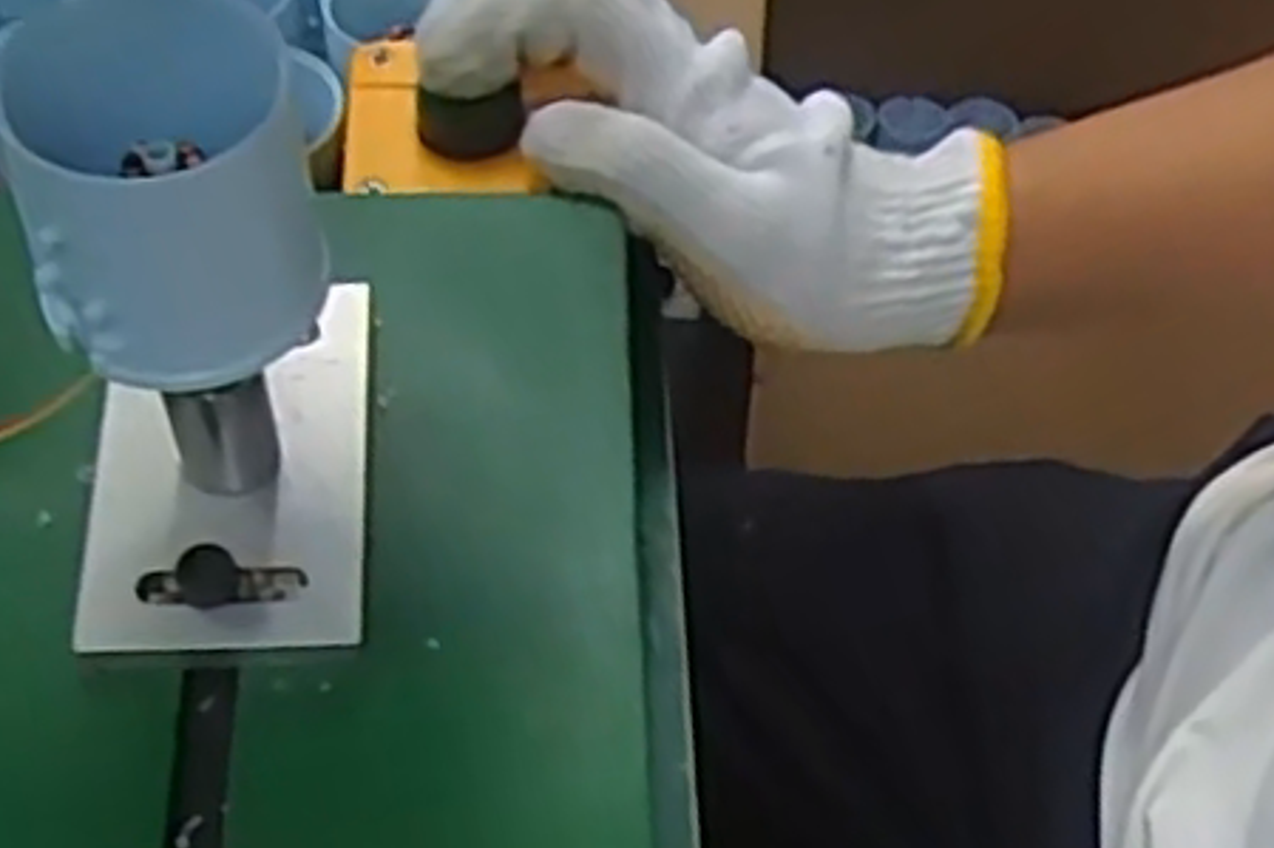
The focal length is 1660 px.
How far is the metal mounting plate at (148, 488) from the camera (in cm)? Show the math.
Endpoints: (335, 283), (335, 648)
Actual size ~ 8.1 cm
Size in the image = 648 - 283 = 365 px
Distance = focal length * actual size / size in the image = 1660 * 8.1 / 365 = 36.8 cm
